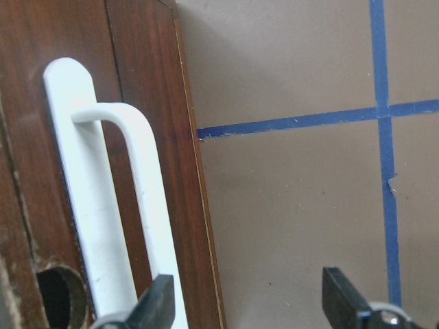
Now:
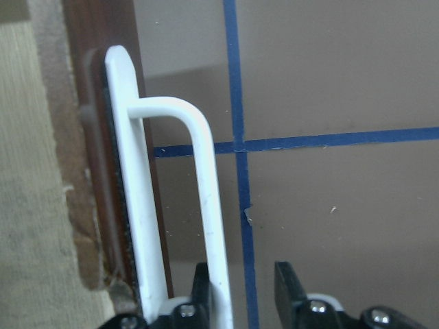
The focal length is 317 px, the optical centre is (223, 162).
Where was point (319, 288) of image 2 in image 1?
out of view
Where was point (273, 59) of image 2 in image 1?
[425, 13]
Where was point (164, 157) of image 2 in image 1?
[295, 129]
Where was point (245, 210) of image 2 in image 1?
[389, 180]
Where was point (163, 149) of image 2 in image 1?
[296, 119]
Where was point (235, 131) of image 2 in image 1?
[378, 96]
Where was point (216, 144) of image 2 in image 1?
[354, 110]
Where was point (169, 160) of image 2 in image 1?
[302, 131]
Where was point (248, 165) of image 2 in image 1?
[393, 131]
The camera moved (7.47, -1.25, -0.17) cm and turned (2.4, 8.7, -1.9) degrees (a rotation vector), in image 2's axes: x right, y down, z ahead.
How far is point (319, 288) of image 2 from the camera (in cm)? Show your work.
Same point in image 1: out of view, so can't triangulate
Estimated depth ~ 27.7 cm
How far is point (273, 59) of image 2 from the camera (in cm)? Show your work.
Same point in image 1: (425, 13)
Lens distortion: small
Without the rotation = (425, 13) rotated by (-2.4, -8.7, 1.9) degrees = (364, 45)
Disparity in x = 364 - 273 = 91 px
Pixels from centre = 364 - 223 = 141 px
Depth = (focal length * move right - pixels from centre * move ahead) / disparity = (317 * 7.47 - 141 * (-0.17)) / 91 = (2367.99 - (-23.97)) / 91 = 2391.96 / 91 = 26.3 cm
